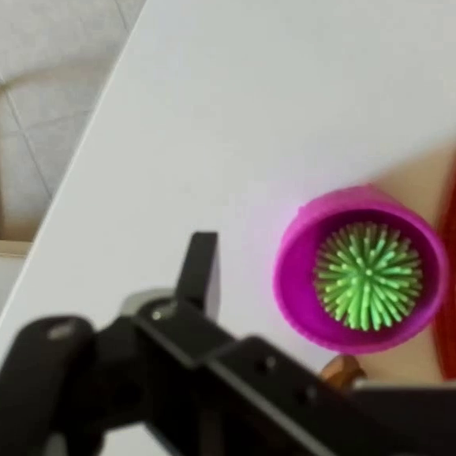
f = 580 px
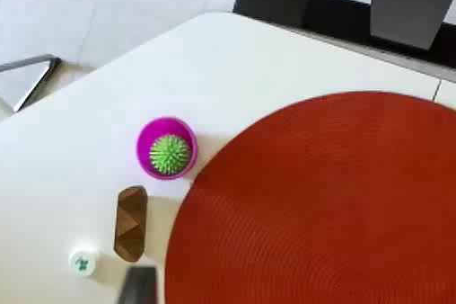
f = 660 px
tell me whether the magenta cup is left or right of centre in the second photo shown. Left
